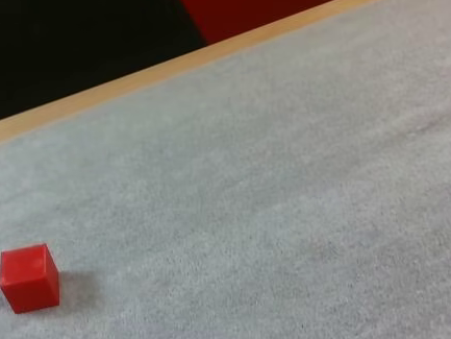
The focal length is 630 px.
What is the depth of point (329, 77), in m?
0.685
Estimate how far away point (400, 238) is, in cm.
53.2
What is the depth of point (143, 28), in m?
0.887
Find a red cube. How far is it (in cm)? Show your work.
Position in the image: (30, 285)
Endpoints: (23, 248), (35, 309)
Size in the image = sqrt((35 - 23)^2 + (309 - 248)^2) = 62 px
True size: about 5.1 cm
Distance from the camera = focal length * true size / size in the image = 630 * 5.1 / 62 = 51.8 cm
